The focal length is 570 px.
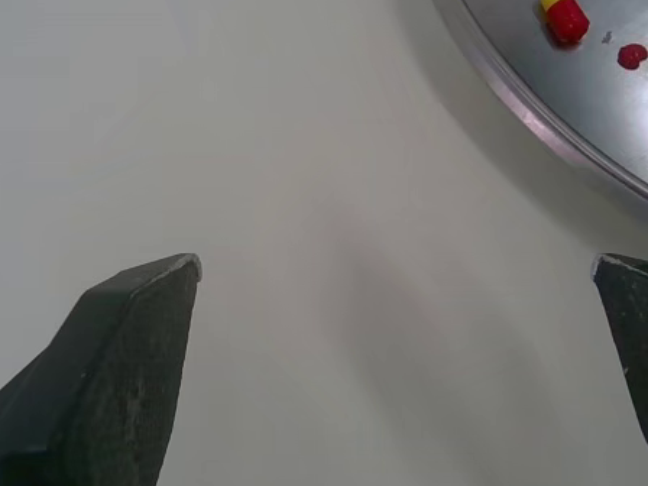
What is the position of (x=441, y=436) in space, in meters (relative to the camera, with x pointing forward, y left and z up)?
(0.137, -0.028, -0.046)

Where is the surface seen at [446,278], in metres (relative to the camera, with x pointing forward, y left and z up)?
(0.147, -0.032, -0.009)

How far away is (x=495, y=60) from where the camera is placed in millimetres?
130

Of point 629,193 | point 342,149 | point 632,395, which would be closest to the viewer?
point 632,395

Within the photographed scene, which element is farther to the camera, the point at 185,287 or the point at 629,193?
the point at 629,193

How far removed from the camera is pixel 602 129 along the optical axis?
0.14 meters

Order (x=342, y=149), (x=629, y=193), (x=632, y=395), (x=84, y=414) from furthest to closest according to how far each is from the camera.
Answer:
(x=342, y=149) > (x=629, y=193) > (x=632, y=395) > (x=84, y=414)

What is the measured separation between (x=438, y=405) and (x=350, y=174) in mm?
70

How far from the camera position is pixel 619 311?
0.09 meters

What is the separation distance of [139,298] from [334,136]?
4.28 inches

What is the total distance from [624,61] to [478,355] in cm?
8.7

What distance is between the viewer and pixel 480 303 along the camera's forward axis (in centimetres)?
14.2

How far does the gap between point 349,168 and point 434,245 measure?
36 millimetres

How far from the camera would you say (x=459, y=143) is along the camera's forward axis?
6.25 inches

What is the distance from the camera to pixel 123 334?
0.07m

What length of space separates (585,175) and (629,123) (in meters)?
0.03

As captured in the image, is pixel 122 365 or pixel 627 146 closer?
pixel 122 365

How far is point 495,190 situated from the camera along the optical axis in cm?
15.0

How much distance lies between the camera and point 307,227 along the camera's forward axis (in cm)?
16.8

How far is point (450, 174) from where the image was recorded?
15.7cm

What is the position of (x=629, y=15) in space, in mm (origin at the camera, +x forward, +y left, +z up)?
(148, -84, 62)

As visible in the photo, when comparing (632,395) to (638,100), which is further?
(638,100)

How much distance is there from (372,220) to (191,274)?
71 millimetres
